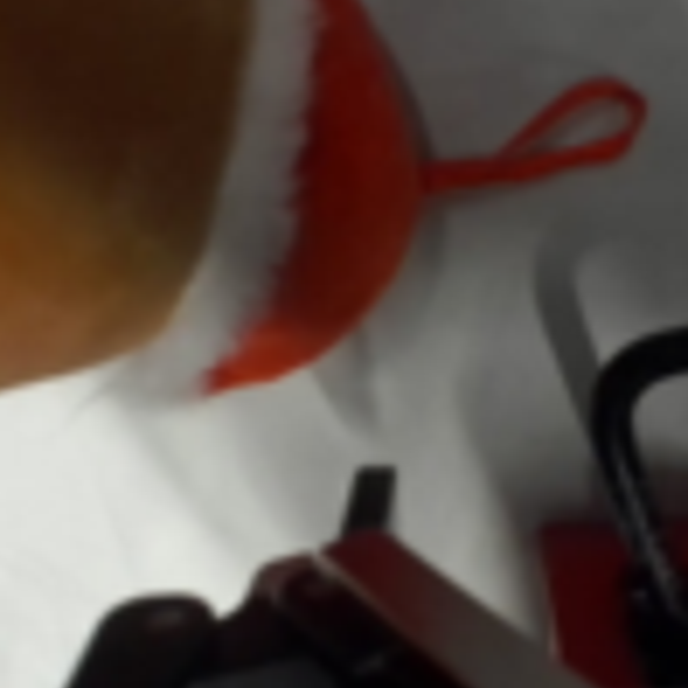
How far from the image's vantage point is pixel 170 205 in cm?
10.4

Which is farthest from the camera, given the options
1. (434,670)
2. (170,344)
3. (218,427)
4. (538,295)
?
(218,427)

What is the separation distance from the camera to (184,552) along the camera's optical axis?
0.690 feet

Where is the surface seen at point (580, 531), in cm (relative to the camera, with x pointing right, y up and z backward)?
(5.6, -4.4, -19.1)

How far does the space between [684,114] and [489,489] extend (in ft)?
0.304

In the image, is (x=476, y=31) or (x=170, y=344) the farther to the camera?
(x=476, y=31)

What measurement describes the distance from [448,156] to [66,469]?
113 millimetres

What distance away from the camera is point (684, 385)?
175 millimetres

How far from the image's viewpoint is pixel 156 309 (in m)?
0.114

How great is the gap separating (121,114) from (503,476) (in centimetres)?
12.5

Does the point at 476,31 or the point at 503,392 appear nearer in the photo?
the point at 476,31

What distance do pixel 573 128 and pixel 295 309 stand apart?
2.46 inches

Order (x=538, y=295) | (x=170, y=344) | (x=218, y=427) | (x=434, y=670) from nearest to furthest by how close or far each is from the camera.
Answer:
(x=434, y=670), (x=170, y=344), (x=538, y=295), (x=218, y=427)

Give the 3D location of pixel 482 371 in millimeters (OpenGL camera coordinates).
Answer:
(30, -6, -178)

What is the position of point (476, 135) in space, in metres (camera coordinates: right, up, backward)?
(0.025, 0.039, -0.155)

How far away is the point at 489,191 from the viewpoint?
6.31 inches

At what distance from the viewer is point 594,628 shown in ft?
0.540

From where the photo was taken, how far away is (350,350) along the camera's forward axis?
180 mm

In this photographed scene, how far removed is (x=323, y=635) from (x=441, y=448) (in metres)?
0.093

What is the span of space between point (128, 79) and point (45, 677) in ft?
0.630

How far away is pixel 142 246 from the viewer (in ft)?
0.344

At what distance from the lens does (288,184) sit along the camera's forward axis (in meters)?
0.111

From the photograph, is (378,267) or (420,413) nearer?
(378,267)
